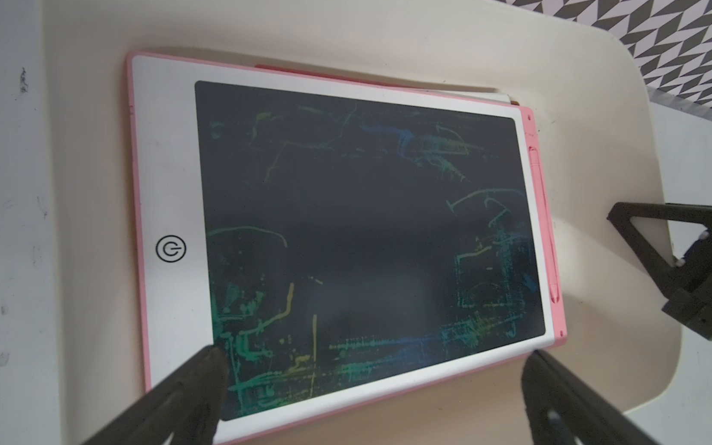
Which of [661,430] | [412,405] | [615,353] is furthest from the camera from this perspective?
[661,430]

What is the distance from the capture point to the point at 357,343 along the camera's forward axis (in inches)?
7.25

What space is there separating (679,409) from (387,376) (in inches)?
16.10

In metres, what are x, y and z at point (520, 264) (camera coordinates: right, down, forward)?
(0.140, 0.034, 0.252)

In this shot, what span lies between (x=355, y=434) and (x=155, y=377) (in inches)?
4.59

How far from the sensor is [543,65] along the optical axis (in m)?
0.26

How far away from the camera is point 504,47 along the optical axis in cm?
24.0

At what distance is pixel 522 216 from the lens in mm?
260

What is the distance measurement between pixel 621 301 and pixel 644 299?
0.047 feet

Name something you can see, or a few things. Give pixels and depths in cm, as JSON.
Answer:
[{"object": "top tablet", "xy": [347, 238], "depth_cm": 18.9}, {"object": "storage box", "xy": [323, 19], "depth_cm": 18.2}]

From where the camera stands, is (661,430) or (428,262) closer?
(428,262)

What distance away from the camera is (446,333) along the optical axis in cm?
21.1

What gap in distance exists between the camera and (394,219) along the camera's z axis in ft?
0.67

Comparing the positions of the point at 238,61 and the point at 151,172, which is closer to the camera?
the point at 151,172

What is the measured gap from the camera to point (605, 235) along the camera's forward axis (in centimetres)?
26.4

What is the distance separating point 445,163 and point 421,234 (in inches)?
2.31

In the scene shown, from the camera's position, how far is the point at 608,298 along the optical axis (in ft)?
0.85

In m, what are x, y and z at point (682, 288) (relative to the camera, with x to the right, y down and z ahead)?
(0.249, 0.048, 0.227)
